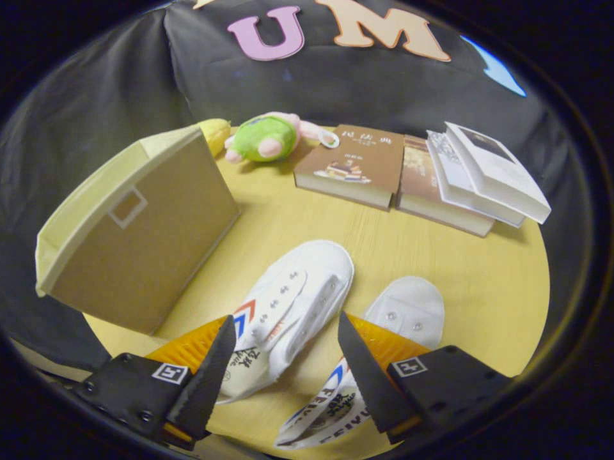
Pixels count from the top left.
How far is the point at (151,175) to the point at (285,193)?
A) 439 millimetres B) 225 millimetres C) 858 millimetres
B
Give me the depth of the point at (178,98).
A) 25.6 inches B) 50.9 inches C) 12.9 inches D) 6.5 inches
A
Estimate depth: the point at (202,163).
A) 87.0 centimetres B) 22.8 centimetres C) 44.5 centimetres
B
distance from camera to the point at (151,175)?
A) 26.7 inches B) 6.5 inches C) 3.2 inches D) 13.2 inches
B
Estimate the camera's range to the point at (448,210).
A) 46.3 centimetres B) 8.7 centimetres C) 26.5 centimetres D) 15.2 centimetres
C
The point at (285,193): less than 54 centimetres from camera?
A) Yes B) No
A
